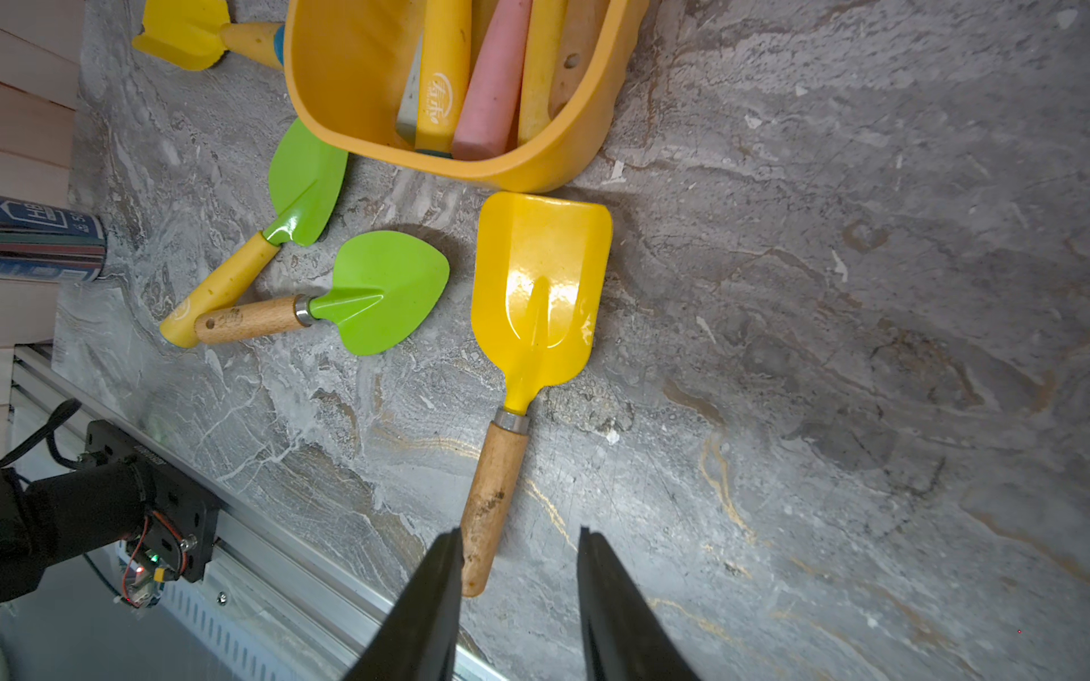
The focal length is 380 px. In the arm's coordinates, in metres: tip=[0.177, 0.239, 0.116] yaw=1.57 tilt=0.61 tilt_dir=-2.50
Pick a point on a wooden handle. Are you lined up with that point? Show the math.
Wooden handle: at (505, 445)
Where the gripper would land if it went straight down: (608, 446)
Gap right in the picture ≈ -0.048 m
Gap up in the picture ≈ 0.000 m
Picture right, in the arm's axes = (cos(yaw), sin(yaw)) = (cos(1.57), sin(1.57)) = (0.001, 1.000)
Picture up, in the arm's axes = (-sin(yaw), cos(yaw)) = (-1.000, 0.001)
Move = gap right × picture right + gap up × picture up = -0.048 × (0.001, 1.000) + 0.000 × (-1.000, 0.001) = (0.000, -0.048) m
Goal = tip + move = (0.177, 0.239) + (0.000, -0.048) = (0.177, 0.191) m
Length of the move = √(0.000² + (-0.048)²) = 0.048 m
Lined up (within 0.02 m)? 0.048 ≥ 0.02, so no
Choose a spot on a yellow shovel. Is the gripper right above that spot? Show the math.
Yellow shovel: at (543, 239)
Where the gripper would land if it went straight down: (608, 446)
Gap right in the picture ≈ -0.029 m
Gap up in the picture ≈ 0.097 m
Picture right, in the arm's axes = (cos(yaw), sin(yaw)) = (cos(1.57), sin(1.57)) = (0.001, 1.000)
Picture up, in the arm's axes = (-sin(yaw), cos(yaw)) = (-1.000, 0.001)
Move = gap right × picture right + gap up × picture up = -0.029 × (0.001, 1.000) + 0.097 × (-1.000, 0.001) = (-0.097, -0.029) m
Goal = tip + move = (0.177, 0.239) + (-0.097, -0.029) = (0.080, 0.210) m
Length of the move = √((-0.097)² + (-0.029)²) = 0.101 m
Lined up (within 0.02 m)? 0.101 ≥ 0.02, so no
